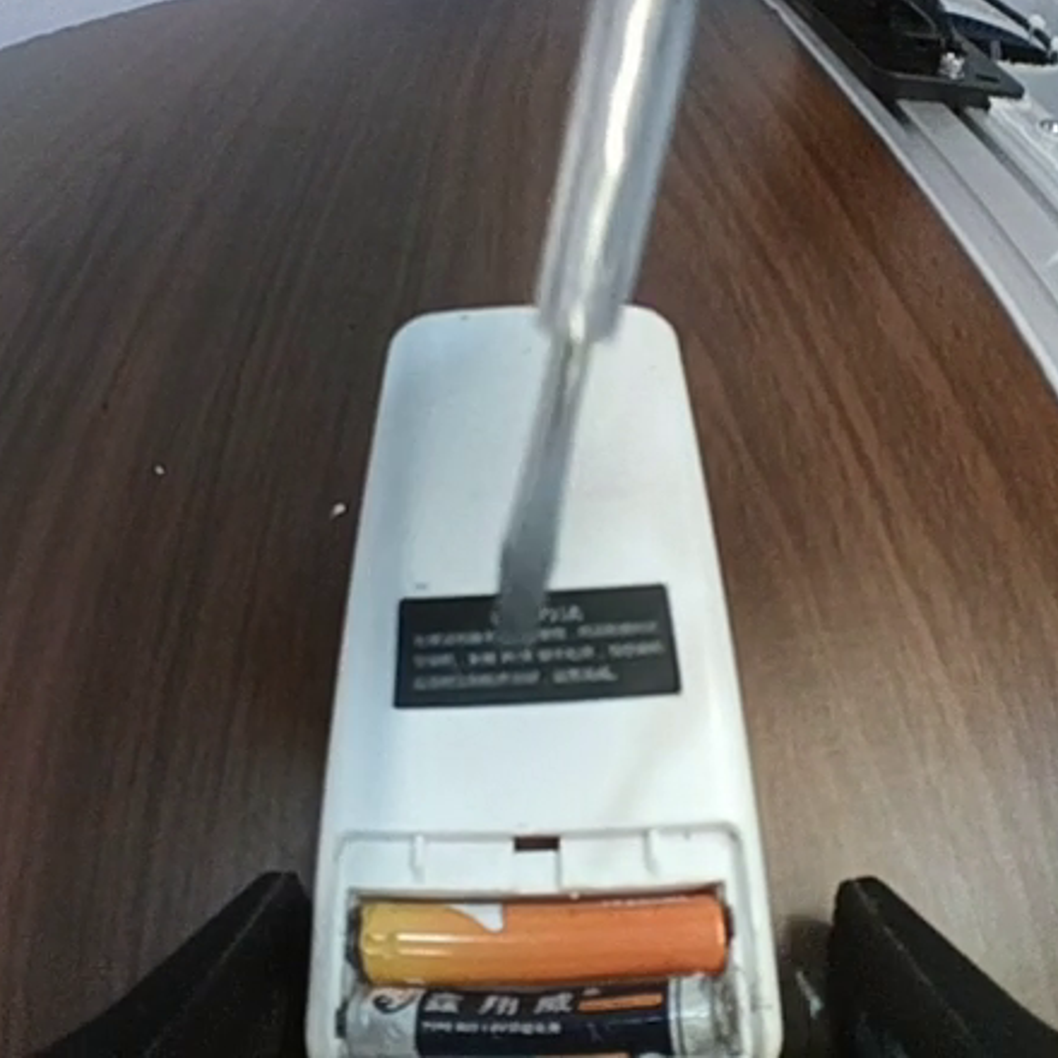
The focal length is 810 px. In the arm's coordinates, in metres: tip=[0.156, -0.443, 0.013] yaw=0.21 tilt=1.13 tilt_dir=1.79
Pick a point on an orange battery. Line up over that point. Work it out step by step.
Orange battery: at (542, 941)
Going straight down, the gripper lands at: (569, 922)
Gap right in the image ≈ -0.002 m
Gap up in the image ≈ -0.005 m
Image right, in the arm's axes = (cos(yaw), sin(yaw)) = (cos(0.21), sin(0.21)) = (0.978, 0.208)
Image up, in the arm's axes = (-sin(yaw), cos(yaw)) = (-0.208, 0.978)
Move = gap right × image right + gap up × image up = -0.002 × (0.978, 0.208) + (-0.005) × (-0.208, 0.978) = (-0.001, -0.005) m
Goal = tip + move = (0.156, -0.443) + (-0.001, -0.005) = (0.155, -0.448) m
Length of the move = √((-0.001)² + (-0.005)²) = 0.005 m
Already lined up (within 0.02 m)? 0.005 < 0.02, so yes
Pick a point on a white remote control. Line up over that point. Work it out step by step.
White remote control: at (619, 486)
Going straight down, the gripper lands at: (569, 922)
Gap right in the image ≈ 0.009 m
Gap up in the image ≈ 0.060 m
Image right, in the arm's axes = (cos(yaw), sin(yaw)) = (cos(0.21), sin(0.21)) = (0.978, 0.208)
Image up, in the arm's axes = (-sin(yaw), cos(yaw)) = (-0.208, 0.978)
Move = gap right × image right + gap up × image up = 0.009 × (0.978, 0.208) + 0.060 × (-0.208, 0.978) = (-0.004, 0.061) m
Goal = tip + move = (0.156, -0.443) + (-0.004, 0.061) = (0.152, -0.382) m
Length of the move = √((-0.004)² + 0.061²) = 0.061 m
Already lined up (within 0.02 m)? 0.061 ≥ 0.02, so no
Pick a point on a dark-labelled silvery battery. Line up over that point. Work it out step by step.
Dark-labelled silvery battery: at (537, 1018)
Going straight down, the gripper lands at: (569, 922)
Gap right in the image ≈ -0.003 m
Gap up in the image ≈ -0.014 m
Image right, in the arm's axes = (cos(yaw), sin(yaw)) = (cos(0.21), sin(0.21)) = (0.978, 0.208)
Image up, in the arm's axes = (-sin(yaw), cos(yaw)) = (-0.208, 0.978)
Move = gap right × image right + gap up × image up = -0.003 × (0.978, 0.208) + (-0.014) × (-0.208, 0.978) = (0.000, -0.014) m
Goal = tip + move = (0.156, -0.443) + (0.000, -0.014) = (0.156, -0.457) m
Length of the move = √(0.000² + (-0.014)²) = 0.014 m
Already lined up (within 0.02 m)? 0.014 < 0.02, so yes
